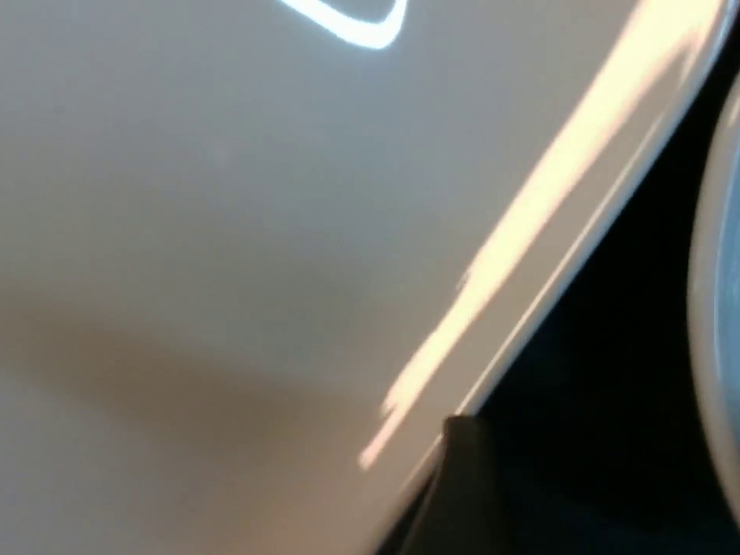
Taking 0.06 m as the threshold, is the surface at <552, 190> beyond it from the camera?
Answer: Yes.
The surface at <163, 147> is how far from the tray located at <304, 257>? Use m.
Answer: 0.031 m.
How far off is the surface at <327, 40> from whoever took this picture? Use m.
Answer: 0.127 m.
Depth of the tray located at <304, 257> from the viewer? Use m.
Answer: 0.132 m.
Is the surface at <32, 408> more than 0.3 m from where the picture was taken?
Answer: No.
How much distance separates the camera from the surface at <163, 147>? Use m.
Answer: 0.125 m.
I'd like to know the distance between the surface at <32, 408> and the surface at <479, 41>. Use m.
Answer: 0.102 m.
